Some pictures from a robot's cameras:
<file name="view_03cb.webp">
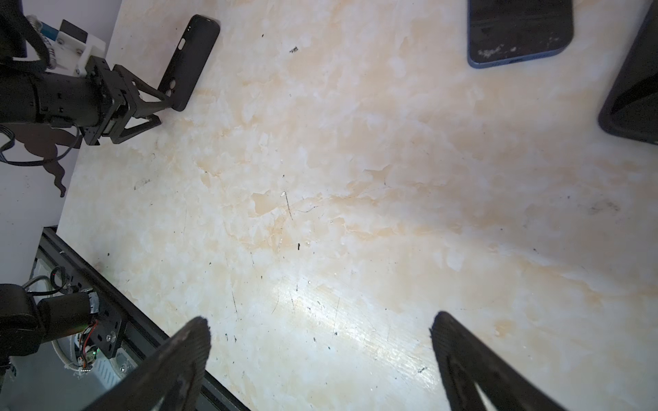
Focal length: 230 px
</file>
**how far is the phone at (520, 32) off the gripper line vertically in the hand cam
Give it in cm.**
up: 11.5

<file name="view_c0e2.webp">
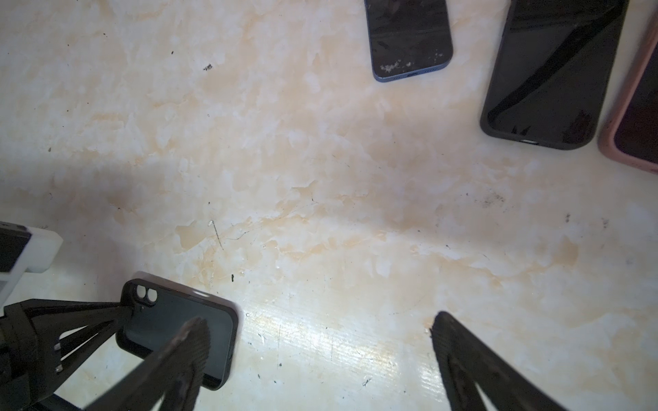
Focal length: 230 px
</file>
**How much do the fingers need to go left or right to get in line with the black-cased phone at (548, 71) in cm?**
right: 18.5

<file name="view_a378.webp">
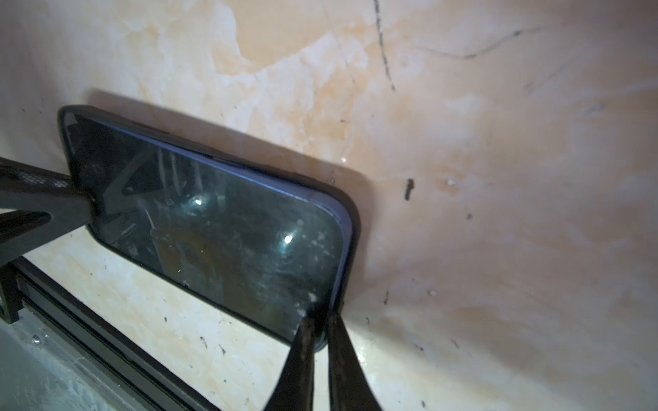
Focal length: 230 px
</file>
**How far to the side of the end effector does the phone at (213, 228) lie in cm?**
left: 4.2

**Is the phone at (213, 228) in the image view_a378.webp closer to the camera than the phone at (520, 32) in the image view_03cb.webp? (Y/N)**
Y.

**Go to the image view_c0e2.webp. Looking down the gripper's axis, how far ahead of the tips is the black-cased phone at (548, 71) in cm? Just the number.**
14.1

